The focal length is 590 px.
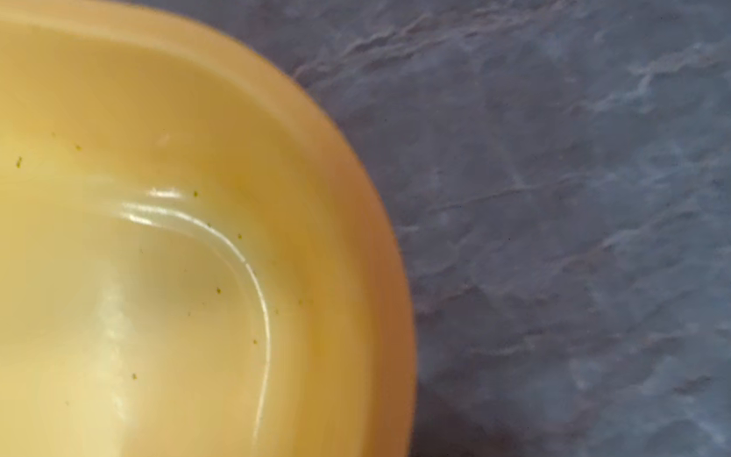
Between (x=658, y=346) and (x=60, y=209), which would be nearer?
(x=60, y=209)

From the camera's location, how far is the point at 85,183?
13.4cm

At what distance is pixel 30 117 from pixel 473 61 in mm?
108

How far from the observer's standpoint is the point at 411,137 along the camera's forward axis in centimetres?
15.9

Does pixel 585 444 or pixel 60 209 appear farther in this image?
pixel 585 444

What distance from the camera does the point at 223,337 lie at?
139 mm

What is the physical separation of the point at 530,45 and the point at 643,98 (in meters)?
0.028

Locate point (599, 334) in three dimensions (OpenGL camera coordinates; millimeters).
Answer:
(51, -24, -159)

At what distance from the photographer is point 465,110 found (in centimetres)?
16.1

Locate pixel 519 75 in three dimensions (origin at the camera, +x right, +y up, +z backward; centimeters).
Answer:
(3.4, 3.4, -16.4)

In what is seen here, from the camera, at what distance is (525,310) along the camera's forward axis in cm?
15.7

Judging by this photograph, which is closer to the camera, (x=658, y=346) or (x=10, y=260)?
(x=10, y=260)

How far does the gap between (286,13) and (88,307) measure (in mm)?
88

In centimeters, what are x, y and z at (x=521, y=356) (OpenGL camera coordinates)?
(3.4, -2.9, -15.6)

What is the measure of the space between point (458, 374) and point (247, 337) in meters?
0.051

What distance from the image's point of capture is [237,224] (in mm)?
138

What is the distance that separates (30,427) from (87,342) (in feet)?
0.083

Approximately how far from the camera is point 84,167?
0.431 feet

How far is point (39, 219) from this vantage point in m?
0.134

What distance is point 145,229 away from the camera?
0.138 meters
